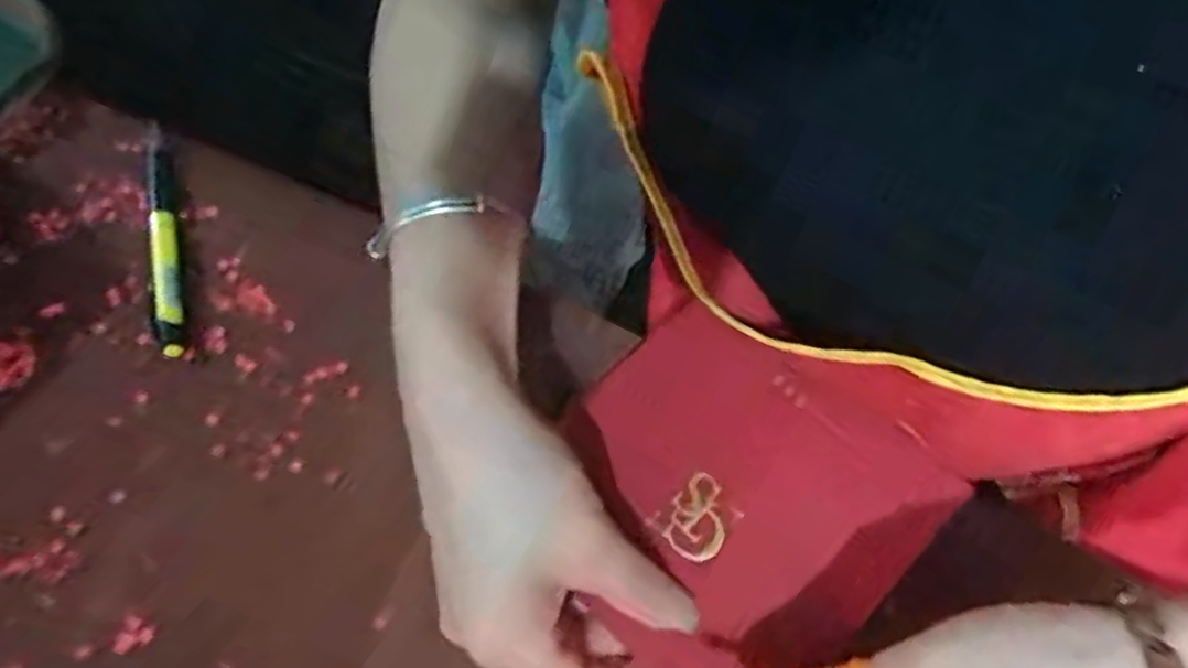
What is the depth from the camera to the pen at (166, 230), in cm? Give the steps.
Edges: (161, 132), (170, 358)
Real span parallel to the image plane ≈ 10.9 cm
Span in the image = √((170 - 161)² + (358 - 132)²) = 226 px
Focal length ≈ 790 px
Depth = focal length × real span / span in the image = 790 × 10.9 / 226 = 38.1 cm
